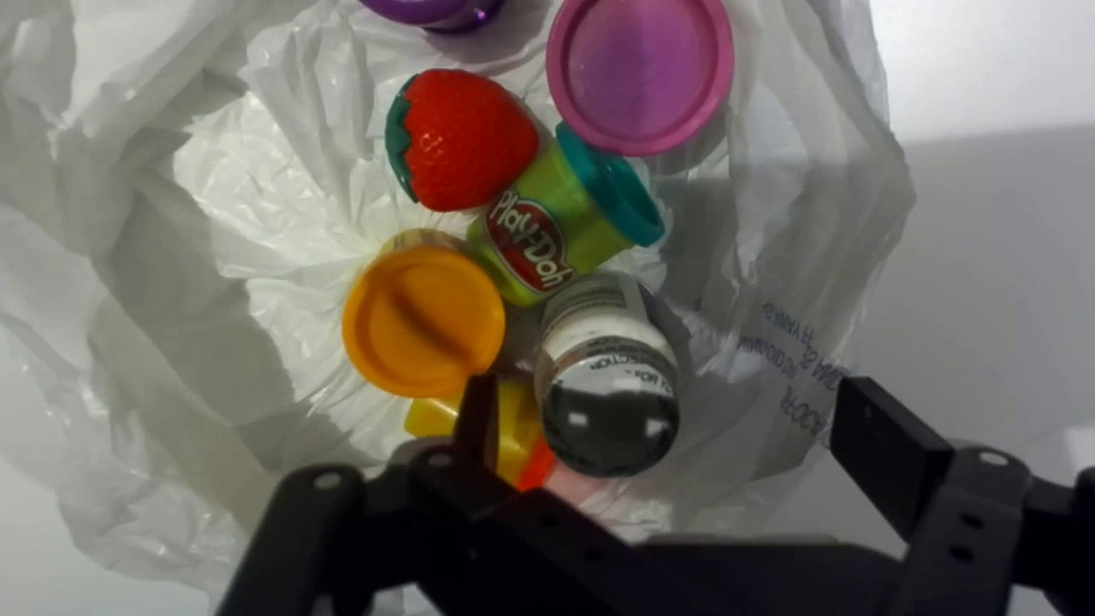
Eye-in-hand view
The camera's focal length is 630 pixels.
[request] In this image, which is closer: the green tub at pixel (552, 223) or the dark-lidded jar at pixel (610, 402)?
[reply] That would be the dark-lidded jar.
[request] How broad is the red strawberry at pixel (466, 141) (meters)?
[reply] Somewhere near 0.043 m.
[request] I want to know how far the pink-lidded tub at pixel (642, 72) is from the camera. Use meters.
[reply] It's about 0.176 m away.
